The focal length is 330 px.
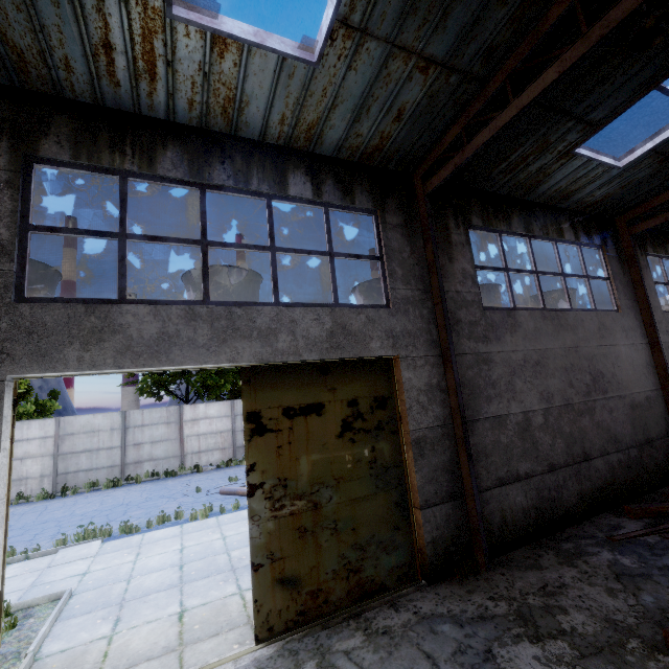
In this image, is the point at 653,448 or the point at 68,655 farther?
the point at 653,448

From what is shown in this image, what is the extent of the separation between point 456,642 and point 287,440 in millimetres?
3408

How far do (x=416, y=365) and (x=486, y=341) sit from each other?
6.59 feet

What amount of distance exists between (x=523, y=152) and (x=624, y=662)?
8.46 m

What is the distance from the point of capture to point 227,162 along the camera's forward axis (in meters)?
5.68

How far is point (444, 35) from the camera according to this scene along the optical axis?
4785 millimetres

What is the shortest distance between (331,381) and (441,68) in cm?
531

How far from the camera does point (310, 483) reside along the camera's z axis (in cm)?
535

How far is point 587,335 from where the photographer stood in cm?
886

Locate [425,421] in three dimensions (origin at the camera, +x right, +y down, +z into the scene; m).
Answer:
(1.70, 1.62, 6.23)

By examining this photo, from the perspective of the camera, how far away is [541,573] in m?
5.62

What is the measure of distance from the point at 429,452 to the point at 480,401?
1655 mm

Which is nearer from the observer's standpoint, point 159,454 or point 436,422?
point 436,422

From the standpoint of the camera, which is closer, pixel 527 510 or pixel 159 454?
pixel 527 510

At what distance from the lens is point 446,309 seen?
21.9ft

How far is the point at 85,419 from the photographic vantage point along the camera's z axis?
58.1ft

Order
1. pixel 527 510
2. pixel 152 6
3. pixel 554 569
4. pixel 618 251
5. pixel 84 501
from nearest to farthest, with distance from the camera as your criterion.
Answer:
pixel 152 6 → pixel 554 569 → pixel 527 510 → pixel 618 251 → pixel 84 501

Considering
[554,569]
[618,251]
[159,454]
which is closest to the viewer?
[554,569]

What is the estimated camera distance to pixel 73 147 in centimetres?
476

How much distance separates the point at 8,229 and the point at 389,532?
23.3 ft

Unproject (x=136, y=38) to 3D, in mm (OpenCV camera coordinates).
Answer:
(-2542, -3803, 4293)

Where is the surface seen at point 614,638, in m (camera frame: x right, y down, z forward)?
(3.44, 3.74, 4.12)

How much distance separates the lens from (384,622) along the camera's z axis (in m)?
4.83
